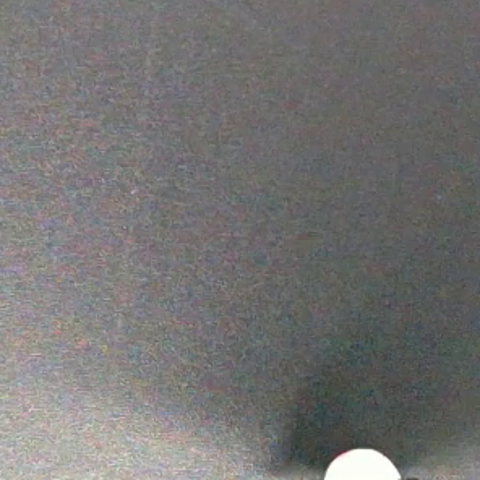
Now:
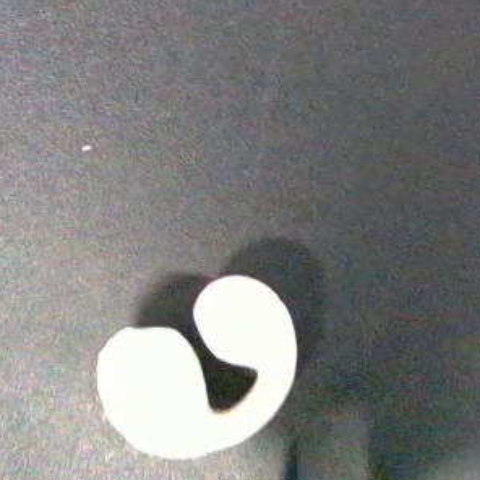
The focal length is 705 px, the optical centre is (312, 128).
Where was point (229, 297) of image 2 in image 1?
out of view
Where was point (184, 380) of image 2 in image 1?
out of view
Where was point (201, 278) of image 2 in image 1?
out of view
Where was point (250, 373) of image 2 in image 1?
out of view
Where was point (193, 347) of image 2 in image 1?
out of view
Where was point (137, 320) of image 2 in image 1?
out of view
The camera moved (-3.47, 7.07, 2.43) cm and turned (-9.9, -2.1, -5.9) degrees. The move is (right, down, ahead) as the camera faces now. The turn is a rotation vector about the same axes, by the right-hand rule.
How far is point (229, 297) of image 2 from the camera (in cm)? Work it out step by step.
Match in image 1: out of view, so can't triangulate
Estimated depth ≈ 10.7 cm
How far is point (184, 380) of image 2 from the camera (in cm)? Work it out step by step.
Match in image 1: out of view, so can't triangulate
Estimated depth ≈ 10.7 cm
